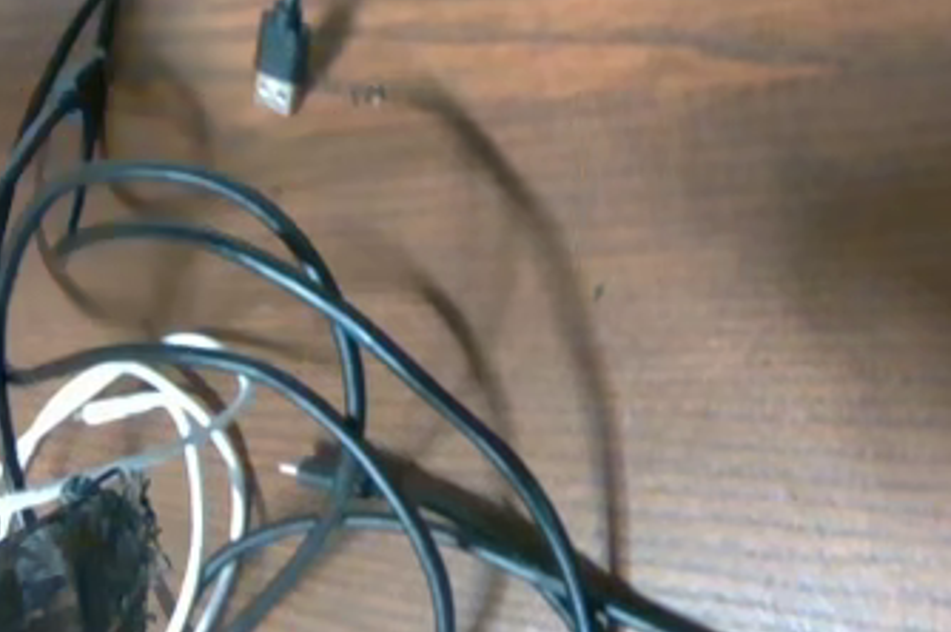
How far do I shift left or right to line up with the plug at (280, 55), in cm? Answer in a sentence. The arm's lateral step to align the jaws with the plug at (280, 55) is 8.5 centimeters left.
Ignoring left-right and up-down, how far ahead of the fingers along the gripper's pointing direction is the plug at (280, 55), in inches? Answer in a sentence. The gripper's remaining advance to be level with the plug at (280, 55) is 7.9 inches.
